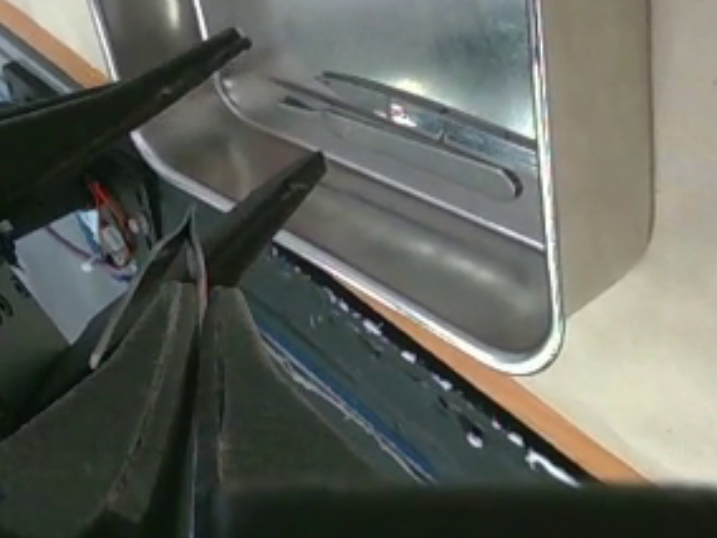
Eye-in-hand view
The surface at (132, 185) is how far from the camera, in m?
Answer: ~0.565 meters.
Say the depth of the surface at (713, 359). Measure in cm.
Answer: ~27.9 centimeters.
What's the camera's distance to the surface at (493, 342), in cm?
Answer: ~28.2 centimeters.
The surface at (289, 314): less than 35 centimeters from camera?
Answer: No.
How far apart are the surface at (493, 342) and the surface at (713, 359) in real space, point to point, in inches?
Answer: ~2.3 inches.
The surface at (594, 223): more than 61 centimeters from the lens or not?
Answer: No.
